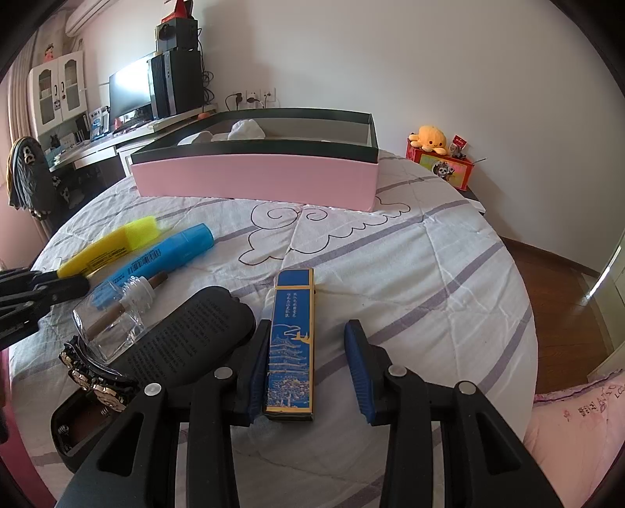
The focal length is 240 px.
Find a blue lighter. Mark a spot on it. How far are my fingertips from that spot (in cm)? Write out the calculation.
Where the fingertips would meet: at (309, 334), depth: about 12.9 cm
Blue lighter: at (291, 344), depth: about 9.9 cm
Ahead = object depth - fingertip depth = 9.9 - 12.9 = -3.0 cm
Right of the fingertips: about -0.8 cm
Down from the fingertips: about -0.4 cm
Total distance = sqrt(ahead^2 + right^2 + down^2) = sqrt((-3.0)^2 + (-0.8)^2 + (-0.4)^2) = 3.1 cm
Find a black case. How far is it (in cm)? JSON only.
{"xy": [184, 344], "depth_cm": 10.3}
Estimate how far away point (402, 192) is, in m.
0.234
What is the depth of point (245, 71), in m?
0.954
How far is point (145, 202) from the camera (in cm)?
22.8
